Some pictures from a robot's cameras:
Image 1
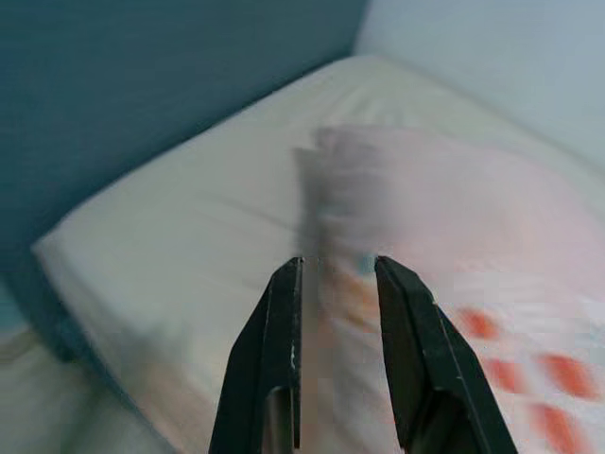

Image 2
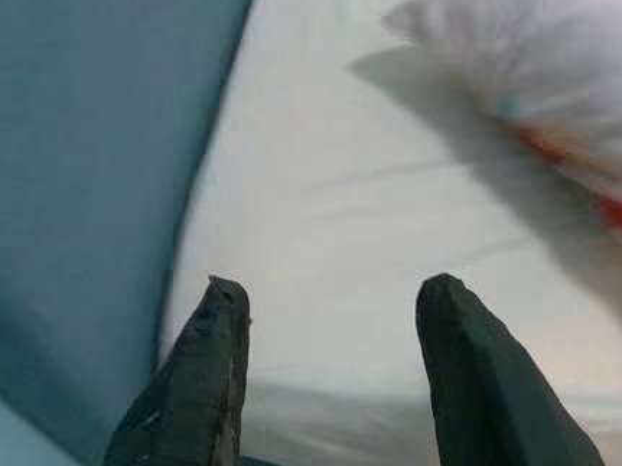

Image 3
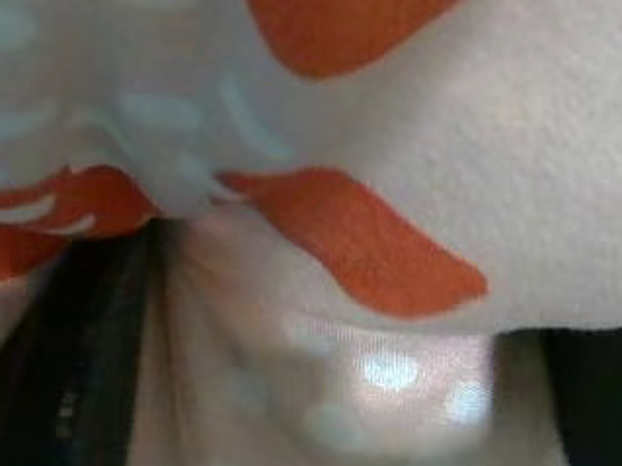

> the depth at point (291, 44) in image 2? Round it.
Looking through the camera, point (291, 44) in image 2 is about 70 cm away.
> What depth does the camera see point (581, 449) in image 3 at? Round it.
The distance between the camera and point (581, 449) in image 3 comes out to 10 cm.
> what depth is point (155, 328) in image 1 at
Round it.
The distance from the camera to point (155, 328) in image 1 is 40 cm.
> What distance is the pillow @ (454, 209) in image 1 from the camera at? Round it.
The depth at the pillow @ (454, 209) in image 1 is 38 cm.
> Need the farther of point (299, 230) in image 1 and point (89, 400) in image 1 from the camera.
Of point (299, 230) in image 1 and point (89, 400) in image 1, the camera is farther from point (89, 400) in image 1.
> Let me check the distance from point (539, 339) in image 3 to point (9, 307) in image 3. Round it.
Measured in 3D, the distance from point (539, 339) in image 3 to point (9, 307) in image 3 is 6 cm.
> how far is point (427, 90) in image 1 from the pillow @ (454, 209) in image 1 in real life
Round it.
The direct distance between the pillow @ (454, 209) in image 1 and point (427, 90) in image 1 works out to 65 cm.
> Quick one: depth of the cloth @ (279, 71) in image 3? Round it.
The distance between the lens and the cloth @ (279, 71) in image 3 is 6 cm.
